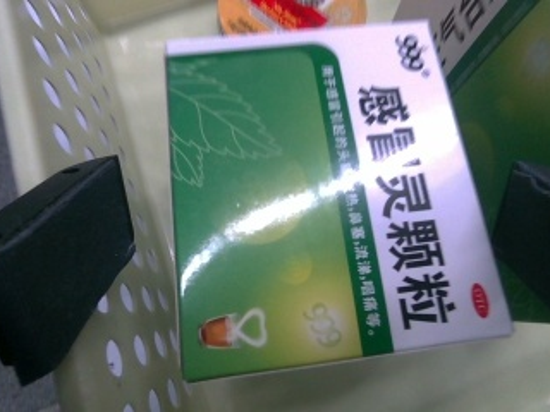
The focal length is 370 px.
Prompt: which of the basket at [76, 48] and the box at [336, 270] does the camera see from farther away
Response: basket

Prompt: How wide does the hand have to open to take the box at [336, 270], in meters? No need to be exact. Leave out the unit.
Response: 0.07

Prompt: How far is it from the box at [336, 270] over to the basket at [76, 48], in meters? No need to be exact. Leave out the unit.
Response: 0.13

